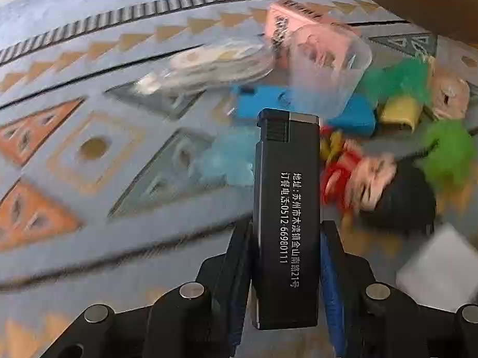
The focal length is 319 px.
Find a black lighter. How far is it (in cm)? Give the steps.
Position in the image: (286, 212)
Edge pixels: (253, 219), (320, 220)
Apparent size = sqrt((320 - 253)**2 + (220 - 219)**2) = 67 px
Real size ~ 2.4 cm
Distance from the camera = focal length * real size / apparent size = 319 * 2.4 / 67 = 11.4 cm
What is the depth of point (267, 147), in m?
0.114
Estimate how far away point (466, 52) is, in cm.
25.3
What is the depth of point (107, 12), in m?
0.226
